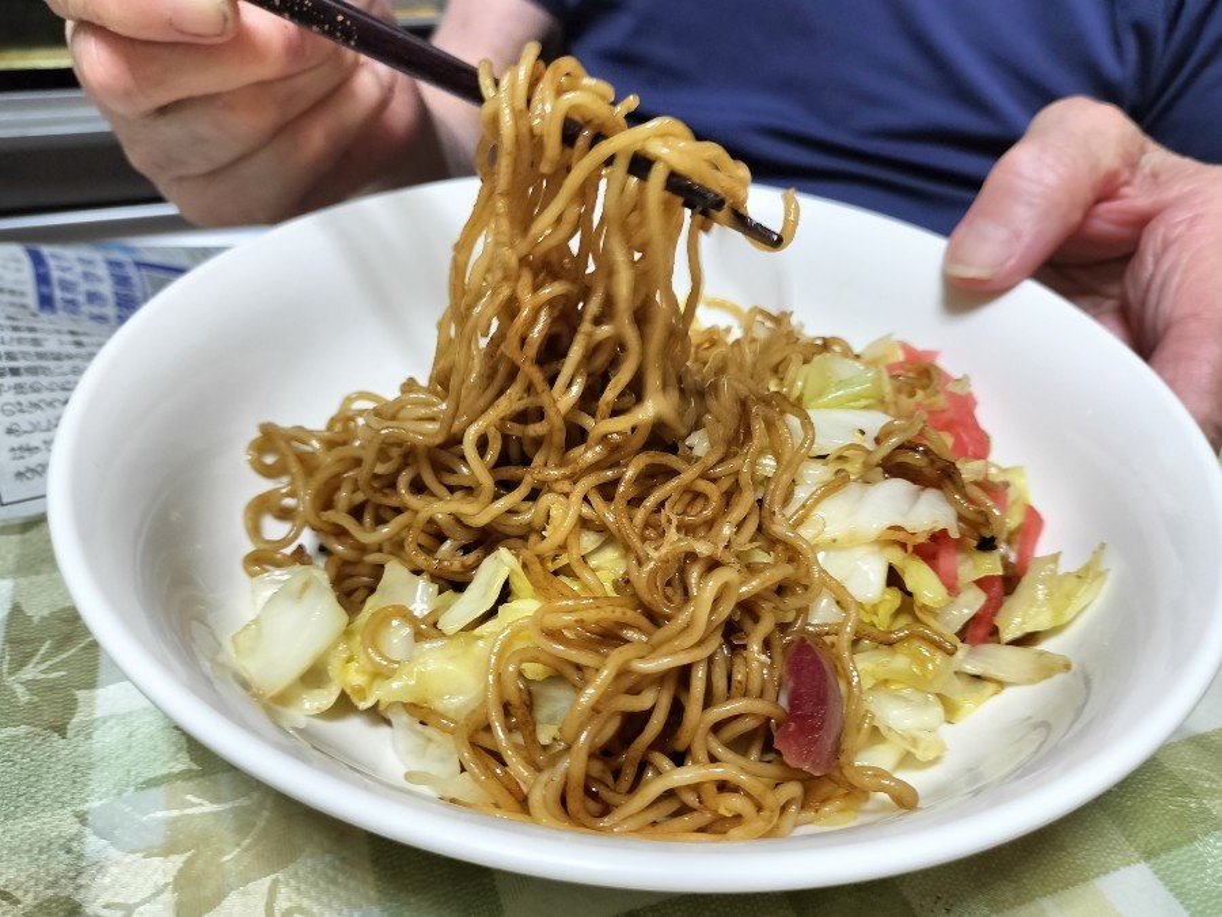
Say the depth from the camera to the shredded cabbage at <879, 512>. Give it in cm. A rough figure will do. about 26 centimetres
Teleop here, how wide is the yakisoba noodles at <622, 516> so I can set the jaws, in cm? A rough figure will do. about 14 centimetres
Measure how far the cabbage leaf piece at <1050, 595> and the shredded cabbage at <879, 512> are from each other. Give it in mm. about 42 millimetres
